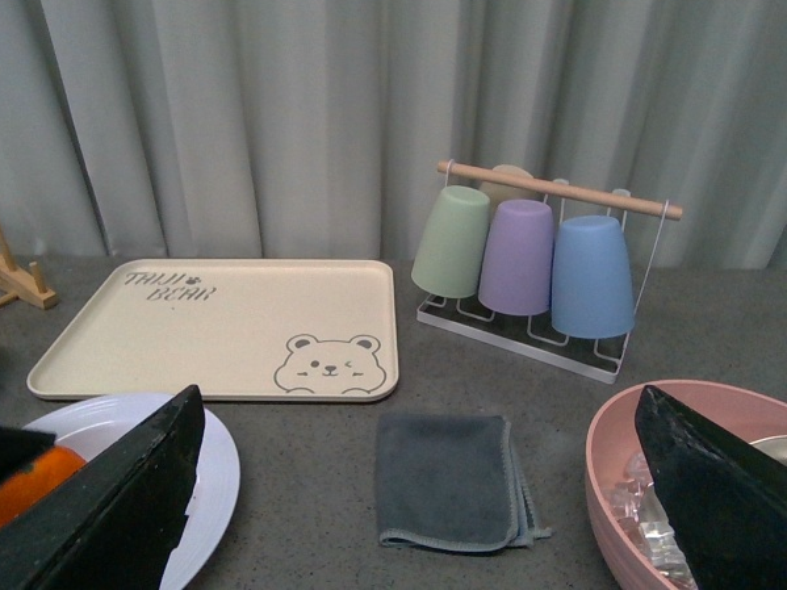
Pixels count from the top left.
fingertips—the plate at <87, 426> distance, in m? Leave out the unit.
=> 0.444
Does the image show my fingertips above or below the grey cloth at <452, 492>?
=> above
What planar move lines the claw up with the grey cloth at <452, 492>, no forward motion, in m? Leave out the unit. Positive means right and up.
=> +0.060, -0.290
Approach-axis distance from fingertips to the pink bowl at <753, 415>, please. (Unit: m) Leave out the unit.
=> 0.214
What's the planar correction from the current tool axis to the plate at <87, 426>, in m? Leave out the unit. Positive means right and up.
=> -0.252, -0.266
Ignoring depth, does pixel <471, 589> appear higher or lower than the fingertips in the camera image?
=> lower
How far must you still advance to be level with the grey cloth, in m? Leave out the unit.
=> 0.204
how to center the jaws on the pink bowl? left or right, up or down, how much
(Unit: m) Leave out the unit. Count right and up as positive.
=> +0.284, -0.215
